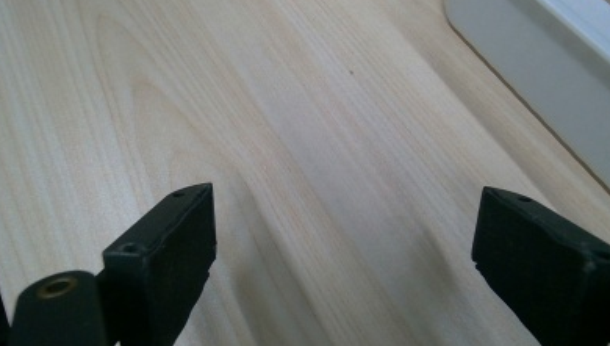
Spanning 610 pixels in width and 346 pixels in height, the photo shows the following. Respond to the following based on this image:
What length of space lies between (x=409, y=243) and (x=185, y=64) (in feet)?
0.388

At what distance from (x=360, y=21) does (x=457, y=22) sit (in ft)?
0.137

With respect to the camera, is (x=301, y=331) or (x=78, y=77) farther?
(x=78, y=77)

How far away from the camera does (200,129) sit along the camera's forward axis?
0.138 m

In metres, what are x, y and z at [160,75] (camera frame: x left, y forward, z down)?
(0.062, 0.147, -0.042)

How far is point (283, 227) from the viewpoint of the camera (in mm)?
123

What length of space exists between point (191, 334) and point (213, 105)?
8.6 centimetres

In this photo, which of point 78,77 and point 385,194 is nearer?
point 385,194

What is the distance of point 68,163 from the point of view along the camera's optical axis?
0.135m

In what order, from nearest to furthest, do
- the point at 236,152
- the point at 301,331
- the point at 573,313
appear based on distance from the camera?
1. the point at 573,313
2. the point at 301,331
3. the point at 236,152

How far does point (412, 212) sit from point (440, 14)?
0.309 feet

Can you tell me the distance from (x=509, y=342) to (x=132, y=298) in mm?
113

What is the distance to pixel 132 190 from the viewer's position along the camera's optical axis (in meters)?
0.130

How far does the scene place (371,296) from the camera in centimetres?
11.4

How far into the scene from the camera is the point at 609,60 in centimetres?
9.8

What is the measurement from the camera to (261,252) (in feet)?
0.393

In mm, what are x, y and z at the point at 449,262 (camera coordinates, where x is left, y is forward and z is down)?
(-50, 117, 31)

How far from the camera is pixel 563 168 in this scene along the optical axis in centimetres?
12.7

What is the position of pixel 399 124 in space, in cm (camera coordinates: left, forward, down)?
(-3.8, 13.5, -1.9)

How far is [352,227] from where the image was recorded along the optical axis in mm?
122

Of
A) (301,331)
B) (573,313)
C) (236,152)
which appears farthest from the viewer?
(236,152)

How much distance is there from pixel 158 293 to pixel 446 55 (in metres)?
0.142
